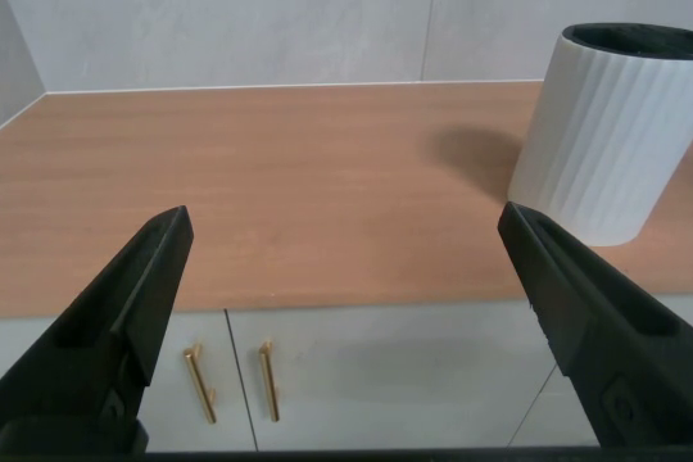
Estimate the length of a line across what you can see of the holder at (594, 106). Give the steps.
Actual size: about 14.7 cm
Edge pixels: (545, 78), (682, 157)
Size in pixels = sqrt((682 - 545)^2 + (157 - 78)^2) = 158 px
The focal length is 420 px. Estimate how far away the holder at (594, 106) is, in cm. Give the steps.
Distance = focal length * actual size / size in pixels = 420 * 14.7 / 158 = 39.1 cm
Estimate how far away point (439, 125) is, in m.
0.72
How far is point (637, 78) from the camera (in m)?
0.35
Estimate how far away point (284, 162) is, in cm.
60.4
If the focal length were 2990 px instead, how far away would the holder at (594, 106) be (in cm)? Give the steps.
Distance = focal length * actual size / size in pixels = 2990 * 14.7 / 158 = 278.2 cm
